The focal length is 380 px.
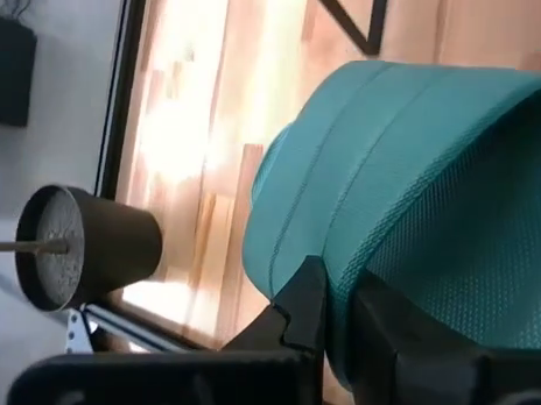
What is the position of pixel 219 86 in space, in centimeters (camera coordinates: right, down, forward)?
(-5.2, -12.1, 40.1)

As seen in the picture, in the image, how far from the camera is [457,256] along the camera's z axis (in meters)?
0.133

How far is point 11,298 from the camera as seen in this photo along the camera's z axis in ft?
8.035

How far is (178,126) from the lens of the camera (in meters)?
0.431

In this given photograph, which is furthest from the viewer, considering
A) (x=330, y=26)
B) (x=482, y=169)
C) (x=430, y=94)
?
(x=330, y=26)

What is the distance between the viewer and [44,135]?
2336mm

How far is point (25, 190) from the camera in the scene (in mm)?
2422

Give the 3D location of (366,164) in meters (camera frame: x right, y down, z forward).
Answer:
(0.025, -0.010, 0.098)

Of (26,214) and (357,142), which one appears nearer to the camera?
(357,142)

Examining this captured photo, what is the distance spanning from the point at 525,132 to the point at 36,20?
3.045m

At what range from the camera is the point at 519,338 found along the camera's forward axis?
0.398ft

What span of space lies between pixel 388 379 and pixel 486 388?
27mm

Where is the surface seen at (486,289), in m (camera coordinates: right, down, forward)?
(0.077, 0.031, 0.129)

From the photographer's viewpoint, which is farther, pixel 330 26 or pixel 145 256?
pixel 145 256

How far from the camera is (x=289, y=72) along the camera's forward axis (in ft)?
1.163

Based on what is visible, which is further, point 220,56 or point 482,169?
point 220,56

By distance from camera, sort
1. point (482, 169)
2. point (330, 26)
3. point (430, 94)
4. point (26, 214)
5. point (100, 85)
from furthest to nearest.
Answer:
point (100, 85)
point (26, 214)
point (330, 26)
point (482, 169)
point (430, 94)

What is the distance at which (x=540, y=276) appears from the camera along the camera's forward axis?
121mm

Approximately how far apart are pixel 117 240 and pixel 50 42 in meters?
2.524

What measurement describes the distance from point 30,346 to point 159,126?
2.441 m

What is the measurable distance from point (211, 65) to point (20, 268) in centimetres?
28.8

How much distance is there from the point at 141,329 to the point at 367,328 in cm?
39.2

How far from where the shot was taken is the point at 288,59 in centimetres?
35.6
